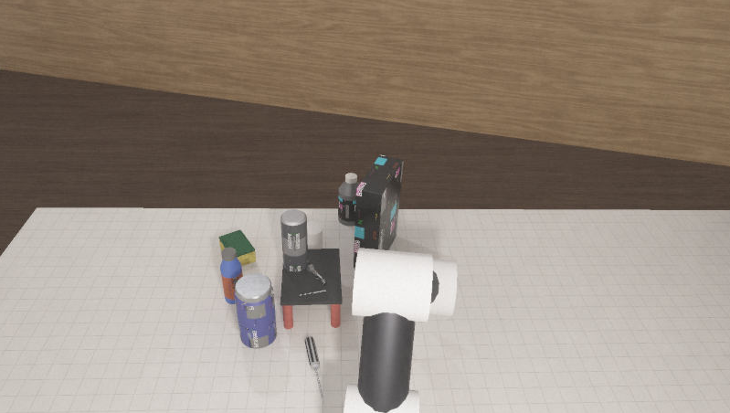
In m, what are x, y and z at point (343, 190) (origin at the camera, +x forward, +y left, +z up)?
(1.373, 0.056, 0.040)

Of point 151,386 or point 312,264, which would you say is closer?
point 151,386

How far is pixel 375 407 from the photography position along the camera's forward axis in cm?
71.8

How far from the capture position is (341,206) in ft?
4.585

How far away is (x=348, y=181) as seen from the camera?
1360mm

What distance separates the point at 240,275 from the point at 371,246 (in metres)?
0.298

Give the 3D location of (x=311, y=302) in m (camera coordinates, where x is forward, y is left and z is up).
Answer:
(1.079, 0.108, -0.194)

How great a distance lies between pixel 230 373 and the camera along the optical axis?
40.75 inches

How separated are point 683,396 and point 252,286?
85.3 cm

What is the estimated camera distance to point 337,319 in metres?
1.124

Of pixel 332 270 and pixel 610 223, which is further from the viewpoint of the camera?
pixel 610 223

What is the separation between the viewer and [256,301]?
3.301ft

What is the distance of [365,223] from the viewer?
1202mm

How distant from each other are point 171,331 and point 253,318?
21.2 cm

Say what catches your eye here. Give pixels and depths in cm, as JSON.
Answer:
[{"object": "can", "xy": [294, 240], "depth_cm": 109.1}, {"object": "sponge", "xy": [240, 246], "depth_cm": 127.8}, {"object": "bottle", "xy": [230, 273], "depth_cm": 112.7}]

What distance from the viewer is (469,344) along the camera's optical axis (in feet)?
3.664

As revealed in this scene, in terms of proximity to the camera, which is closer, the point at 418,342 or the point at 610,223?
the point at 418,342

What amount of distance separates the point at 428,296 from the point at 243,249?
68.4 cm
